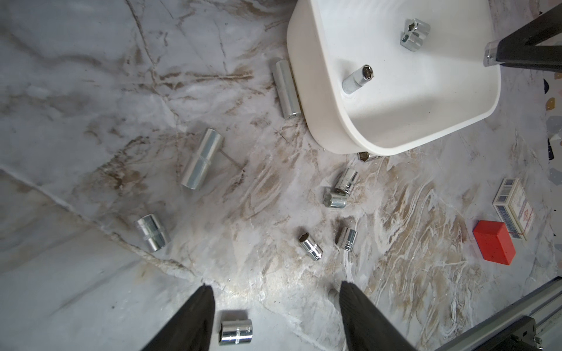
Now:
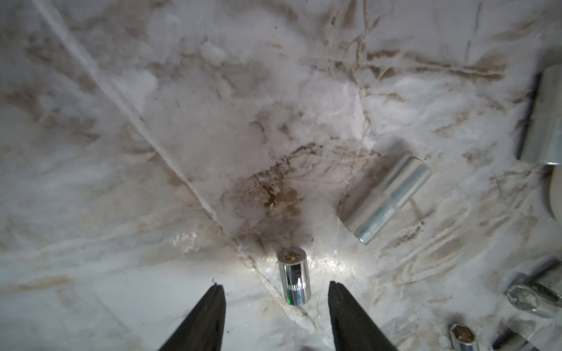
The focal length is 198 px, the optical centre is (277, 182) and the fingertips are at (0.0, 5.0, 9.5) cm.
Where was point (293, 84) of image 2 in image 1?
[111, 102]
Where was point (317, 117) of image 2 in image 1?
[137, 119]
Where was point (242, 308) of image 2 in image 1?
[121, 280]
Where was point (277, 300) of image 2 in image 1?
[151, 262]
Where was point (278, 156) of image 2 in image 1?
[115, 151]
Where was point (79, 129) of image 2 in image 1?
out of view
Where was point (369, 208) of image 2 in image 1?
[191, 166]
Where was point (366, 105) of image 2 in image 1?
[171, 106]
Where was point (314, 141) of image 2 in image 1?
[140, 135]
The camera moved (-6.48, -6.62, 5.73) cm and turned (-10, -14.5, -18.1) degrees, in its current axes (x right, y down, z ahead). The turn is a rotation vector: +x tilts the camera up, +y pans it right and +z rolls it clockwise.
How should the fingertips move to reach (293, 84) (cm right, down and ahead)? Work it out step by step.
Same point in image 1: (111, 102)
Lens distortion: small
Corrected for the turn = (111, 102) rotated by (10, 14.5, 18.1) degrees = (205, 35)
Disparity in x = 205 - 293 = -88 px
Pixels from centre = 205 - 277 = -72 px
Depth = (focal length · move right - pixels from centre · move ahead) / disparity = (198 · (-6.48) - (-72) · 5.73) / (-88) = (-1283.04 - (-412.56)) / (-88) = -870.48 / (-88) = 9.9 cm
Right of the camera ≈ 0.8 cm
Down from the camera ≈ -4.6 cm
From the fingertips = (right, down, depth) - fingertips = (0.8, -4.6, 9.9) - (0.0, 5.0, 9.5) = (0.8, -9.6, 0.4) cm
Between the fingers? no
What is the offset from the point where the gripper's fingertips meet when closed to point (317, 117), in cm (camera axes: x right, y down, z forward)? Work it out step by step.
Same point in image 1: (137, 119)
Lens distortion: small
Corrected for the turn = (137, 119) rotated by (10, 14.5, 18.1) degrees = (222, 57)
Disparity in x = 222 - 317 = -95 px
Pixels from centre = 222 - 277 = -55 px
Depth = (focal length · move right - pixels from centre · move ahead) / disparity = (198 · (-6.48) - (-55) · 5.73) / (-95) = (-1283.04 - (-315.15)) / (-95) = -967.89 / (-95) = 10.2 cm
Right of the camera ≈ 2.0 cm
Down from the camera ≈ -3.1 cm
From the fingertips = (right, down, depth) - fingertips = (2.0, -3.1, 10.2) - (0.0, 5.0, 9.5) = (2.0, -8.1, 0.7) cm
Between the fingers? no
